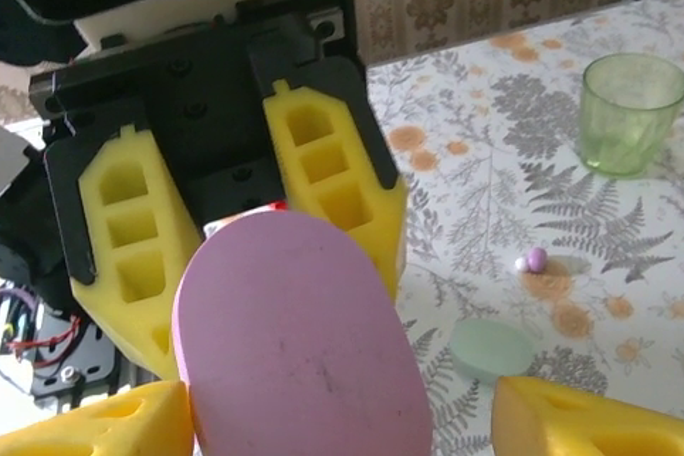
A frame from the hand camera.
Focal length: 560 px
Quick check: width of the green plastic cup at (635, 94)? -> 0.079 metres
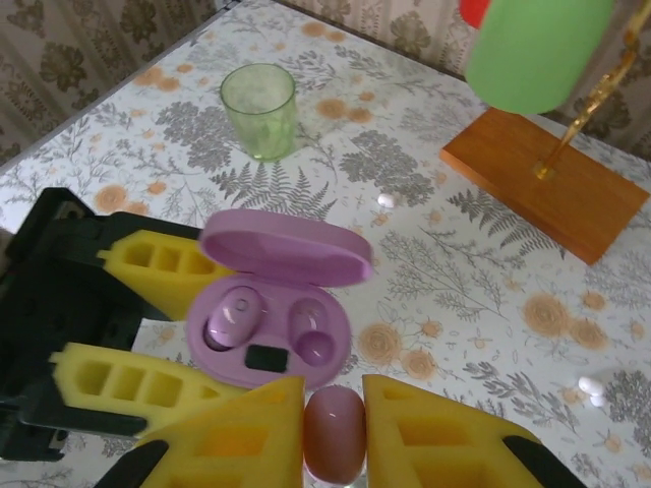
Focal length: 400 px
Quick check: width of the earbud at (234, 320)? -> 0.015 metres
